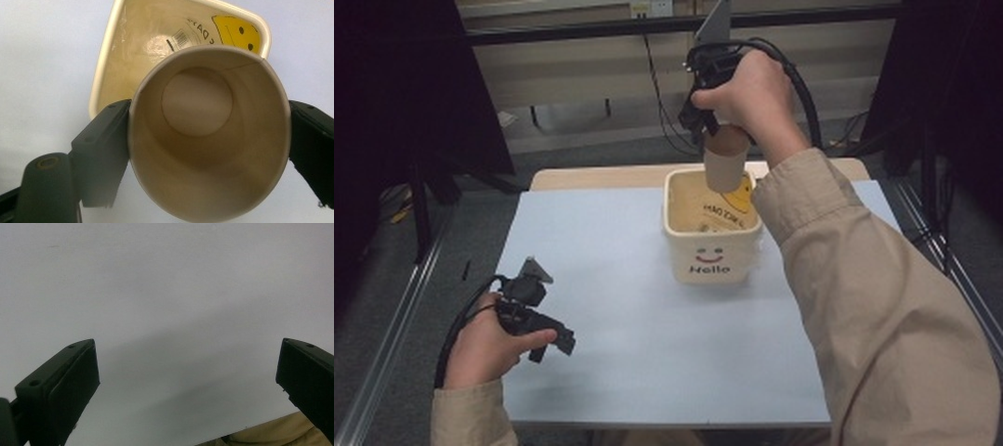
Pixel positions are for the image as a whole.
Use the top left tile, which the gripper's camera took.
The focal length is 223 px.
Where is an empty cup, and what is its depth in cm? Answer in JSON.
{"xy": [208, 131], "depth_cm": 16.8}
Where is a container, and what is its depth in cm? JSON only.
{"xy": [105, 65], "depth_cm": 21.8}
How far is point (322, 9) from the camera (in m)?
0.357
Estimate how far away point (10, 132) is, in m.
0.364
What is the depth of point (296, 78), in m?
0.373
